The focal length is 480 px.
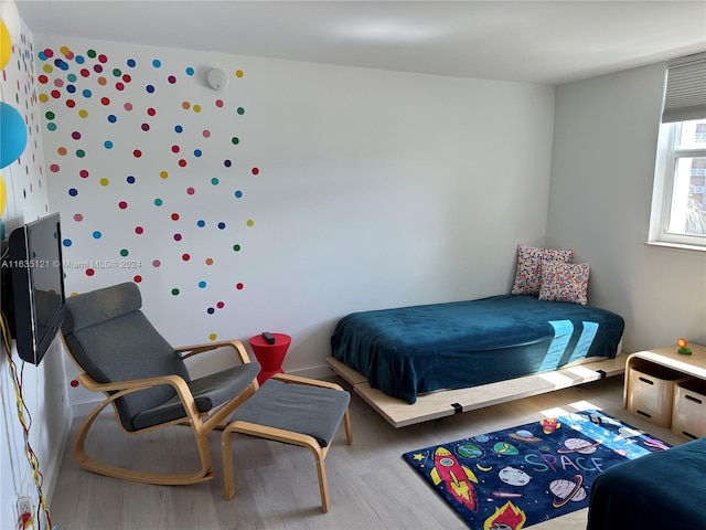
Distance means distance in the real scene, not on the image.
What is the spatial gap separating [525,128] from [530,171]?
40 cm

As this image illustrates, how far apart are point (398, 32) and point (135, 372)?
2487mm

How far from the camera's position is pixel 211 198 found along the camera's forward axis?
338 cm

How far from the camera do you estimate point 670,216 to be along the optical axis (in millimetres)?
3691

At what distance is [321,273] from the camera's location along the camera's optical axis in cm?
378

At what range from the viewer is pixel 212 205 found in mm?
3389

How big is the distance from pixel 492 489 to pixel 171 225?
8.38 ft

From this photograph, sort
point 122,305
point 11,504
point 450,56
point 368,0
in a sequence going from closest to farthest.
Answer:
point 11,504, point 368,0, point 122,305, point 450,56

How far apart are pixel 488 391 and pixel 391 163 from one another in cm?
189

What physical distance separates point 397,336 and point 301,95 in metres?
1.87

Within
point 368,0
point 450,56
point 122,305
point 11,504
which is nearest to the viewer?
point 11,504

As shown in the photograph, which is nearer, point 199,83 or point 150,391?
point 150,391

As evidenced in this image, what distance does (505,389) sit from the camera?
3291 millimetres

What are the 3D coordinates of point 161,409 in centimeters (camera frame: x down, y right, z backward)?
(75, -100, -253)

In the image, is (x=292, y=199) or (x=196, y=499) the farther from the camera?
(x=292, y=199)

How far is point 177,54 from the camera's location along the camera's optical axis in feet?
10.4

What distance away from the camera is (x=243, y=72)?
335 centimetres

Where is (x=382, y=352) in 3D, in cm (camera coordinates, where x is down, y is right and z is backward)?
(57, 19, -316)

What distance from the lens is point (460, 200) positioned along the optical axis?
4.25 meters

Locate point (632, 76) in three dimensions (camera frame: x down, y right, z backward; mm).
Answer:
(-1469, 2184, -3773)

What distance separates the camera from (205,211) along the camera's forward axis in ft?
11.1

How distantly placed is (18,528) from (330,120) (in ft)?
9.78

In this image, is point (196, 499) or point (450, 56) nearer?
point (196, 499)
